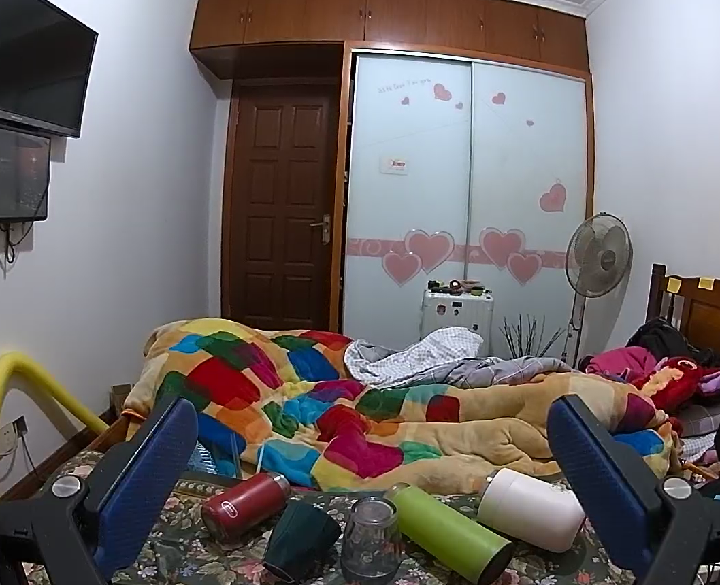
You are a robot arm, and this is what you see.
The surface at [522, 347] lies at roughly 239.4cm from the camera.
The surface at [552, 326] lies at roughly 238.5cm from the camera.
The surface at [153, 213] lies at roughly 211.8cm from the camera.
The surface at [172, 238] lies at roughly 239.5cm from the camera.
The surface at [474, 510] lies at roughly 52.8cm from the camera.
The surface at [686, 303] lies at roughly 132.2cm from the camera.
